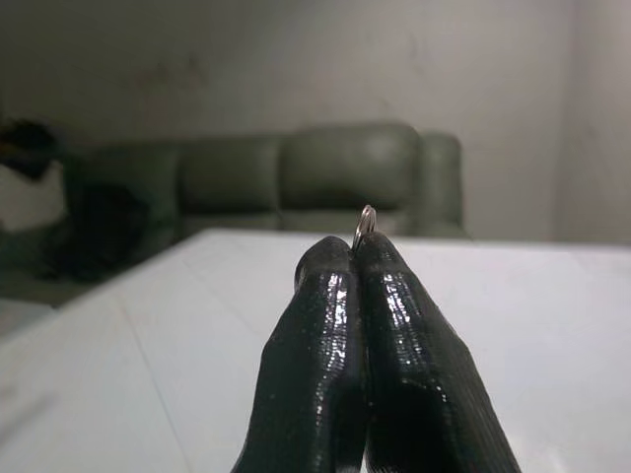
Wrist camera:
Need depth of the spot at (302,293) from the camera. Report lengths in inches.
2.8 inches.

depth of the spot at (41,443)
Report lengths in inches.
11.2 inches.

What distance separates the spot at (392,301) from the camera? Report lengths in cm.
6.9 centimetres.

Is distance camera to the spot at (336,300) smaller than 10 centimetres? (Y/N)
Y.

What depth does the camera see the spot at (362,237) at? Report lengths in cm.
9.8 centimetres.

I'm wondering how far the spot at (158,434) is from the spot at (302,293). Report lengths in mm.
279 millimetres.

